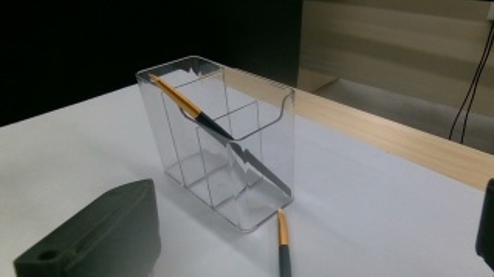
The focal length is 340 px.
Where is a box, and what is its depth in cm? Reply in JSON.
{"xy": [234, 172], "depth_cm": 22.9}
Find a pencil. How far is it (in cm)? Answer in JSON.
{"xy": [282, 229], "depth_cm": 25.7}
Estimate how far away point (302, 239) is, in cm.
25.7
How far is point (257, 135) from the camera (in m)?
0.224
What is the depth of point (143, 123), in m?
0.414
